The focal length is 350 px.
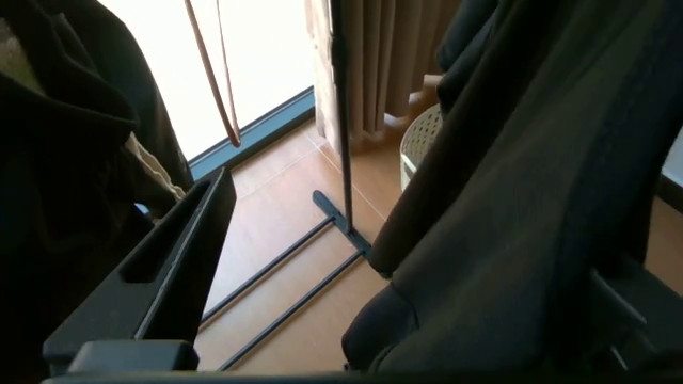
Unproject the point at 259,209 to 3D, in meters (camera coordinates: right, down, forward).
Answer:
(-0.290, 0.067, 1.301)

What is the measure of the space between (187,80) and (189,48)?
0.344 ft

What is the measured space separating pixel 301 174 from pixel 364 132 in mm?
319

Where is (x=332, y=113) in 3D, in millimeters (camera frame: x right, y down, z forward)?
(-19, -270, 1211)

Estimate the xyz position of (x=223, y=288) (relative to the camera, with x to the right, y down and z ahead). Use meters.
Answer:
(-0.386, 0.328, 1.177)

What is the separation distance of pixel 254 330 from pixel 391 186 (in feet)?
2.285

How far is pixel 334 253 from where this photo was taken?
122.2 centimetres

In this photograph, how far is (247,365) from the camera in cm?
106.8

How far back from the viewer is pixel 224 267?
1207mm

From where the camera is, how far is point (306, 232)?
125.6cm

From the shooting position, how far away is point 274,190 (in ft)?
4.373

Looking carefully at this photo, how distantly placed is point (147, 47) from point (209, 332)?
88.1cm

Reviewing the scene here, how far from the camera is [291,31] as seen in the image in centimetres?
122.7

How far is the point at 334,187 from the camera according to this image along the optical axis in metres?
1.333

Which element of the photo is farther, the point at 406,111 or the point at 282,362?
the point at 406,111

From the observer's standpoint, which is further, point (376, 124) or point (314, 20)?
point (376, 124)

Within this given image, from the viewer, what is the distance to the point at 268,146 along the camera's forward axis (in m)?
1.424

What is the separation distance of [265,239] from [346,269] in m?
0.308

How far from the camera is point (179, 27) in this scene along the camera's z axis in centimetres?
99.1

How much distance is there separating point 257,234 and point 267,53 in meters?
0.642
